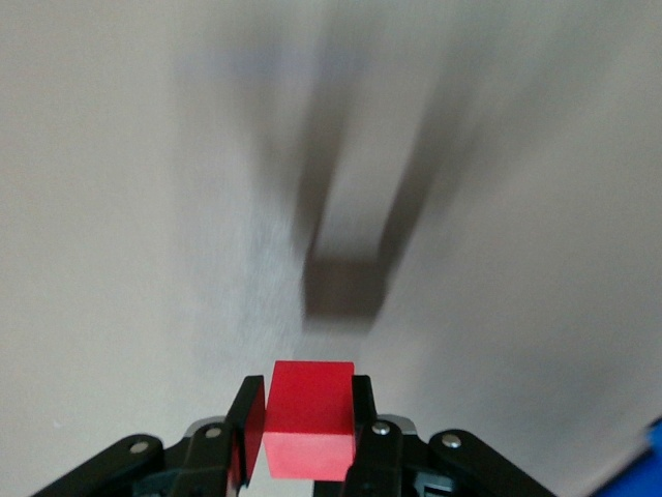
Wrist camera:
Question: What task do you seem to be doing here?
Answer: You seem to be picking up or moving a red block.

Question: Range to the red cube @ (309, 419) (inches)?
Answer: About 6.1 inches from the camera.

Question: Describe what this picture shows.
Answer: Two black gripper fingers hold a red block in front of a plain gray surface with a blurry shadow on it, and part of something blue shows in the lower right corner.

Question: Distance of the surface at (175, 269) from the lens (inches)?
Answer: Estimated at 7.8 inches.

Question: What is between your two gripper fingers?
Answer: A red block is between your two black gripper fingers.

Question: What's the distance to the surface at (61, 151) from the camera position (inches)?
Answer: I'd say 6.7 inches.

